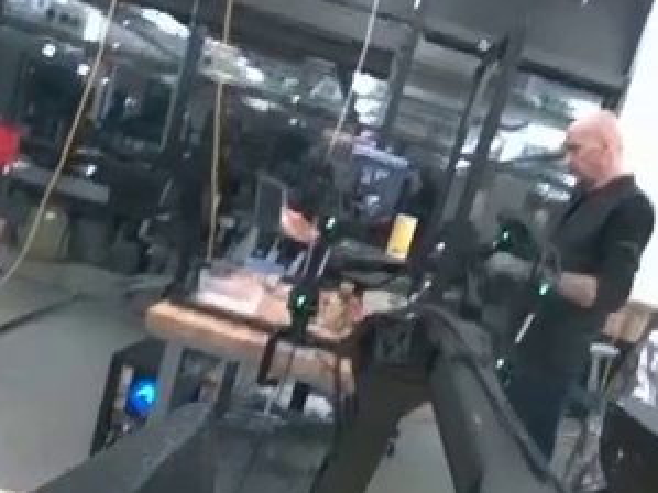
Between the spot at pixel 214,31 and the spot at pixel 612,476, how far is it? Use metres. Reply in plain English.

Approximately 5.00 metres.

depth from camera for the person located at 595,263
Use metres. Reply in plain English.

That's 2.24 metres.

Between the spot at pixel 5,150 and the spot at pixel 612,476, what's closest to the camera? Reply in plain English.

It's the spot at pixel 612,476.

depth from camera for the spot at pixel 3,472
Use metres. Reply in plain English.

It's 2.58 metres away.

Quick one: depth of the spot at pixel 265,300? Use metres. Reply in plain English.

It's about 2.32 metres away.

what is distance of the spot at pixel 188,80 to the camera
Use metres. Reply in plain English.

That's 4.84 metres.

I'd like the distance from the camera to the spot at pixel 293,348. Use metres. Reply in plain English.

The camera is 2.01 metres from the spot at pixel 293,348.

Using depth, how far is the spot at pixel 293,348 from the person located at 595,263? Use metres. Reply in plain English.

Close to 1.01 metres.

